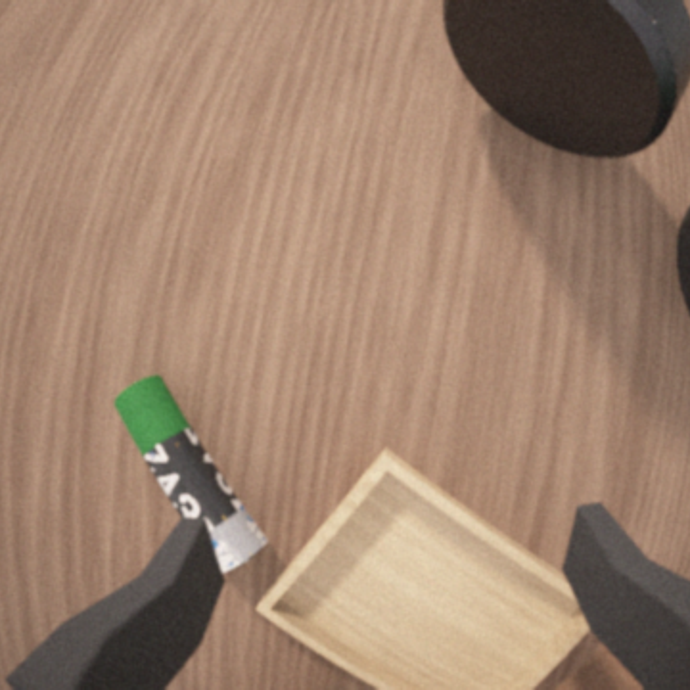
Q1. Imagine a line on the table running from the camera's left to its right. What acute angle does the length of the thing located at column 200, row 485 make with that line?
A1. 55°

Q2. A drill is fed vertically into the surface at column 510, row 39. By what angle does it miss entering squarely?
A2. 90°

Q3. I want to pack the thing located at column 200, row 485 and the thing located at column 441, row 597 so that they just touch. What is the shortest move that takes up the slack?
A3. 0.012 m

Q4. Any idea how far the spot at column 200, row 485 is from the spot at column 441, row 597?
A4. 0.092 m

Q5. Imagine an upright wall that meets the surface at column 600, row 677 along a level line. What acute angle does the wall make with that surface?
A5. 0°

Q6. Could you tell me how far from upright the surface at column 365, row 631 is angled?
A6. 90°

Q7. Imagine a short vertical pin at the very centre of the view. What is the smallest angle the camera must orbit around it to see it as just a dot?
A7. 8°

